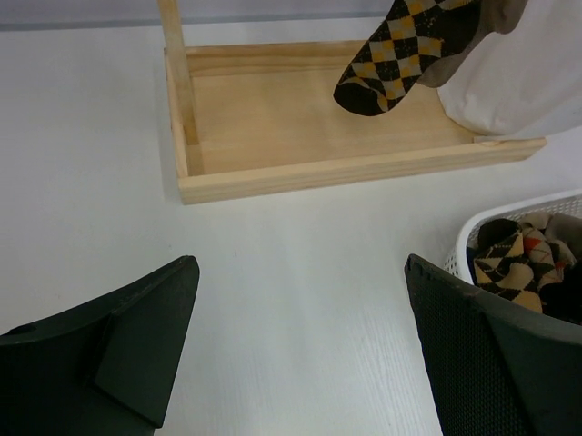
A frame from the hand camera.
<question>How far do the fingertips need to slide left or right to match up with the sock seen at [421, 32]?</question>
<answer>0.122 m right</answer>
<question>By how much should the gripper move forward to bring its tips level with the sock seen at [421, 32]?</question>
<answer>Approximately 0.290 m</answer>
